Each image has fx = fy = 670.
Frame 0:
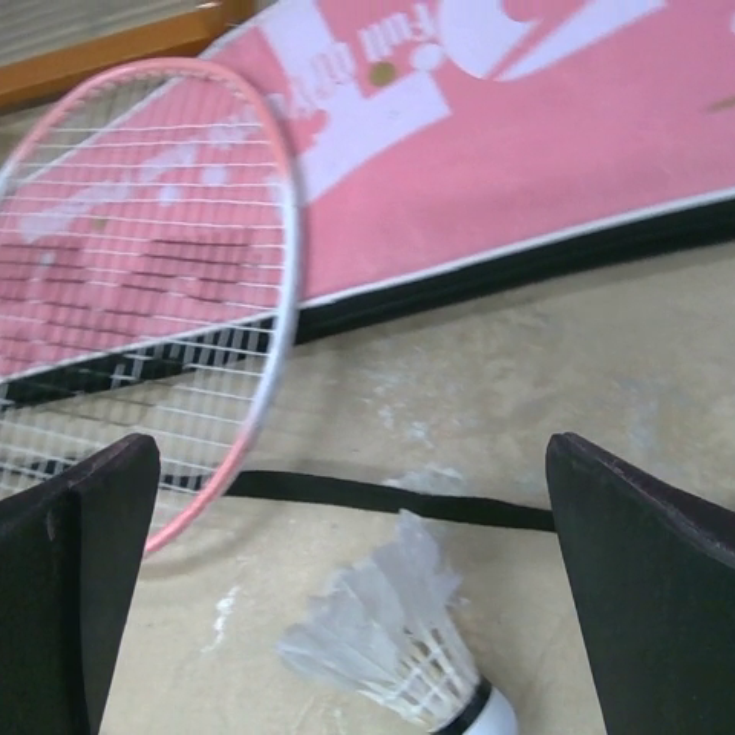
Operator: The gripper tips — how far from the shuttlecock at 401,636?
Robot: Close to 8.5 cm.
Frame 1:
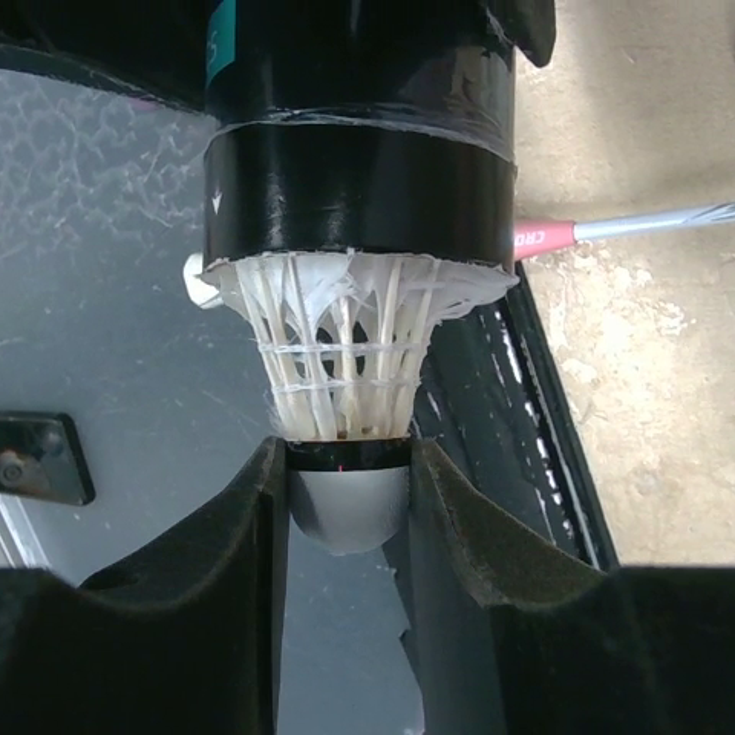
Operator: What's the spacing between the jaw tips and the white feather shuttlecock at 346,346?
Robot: About 3.4 cm.
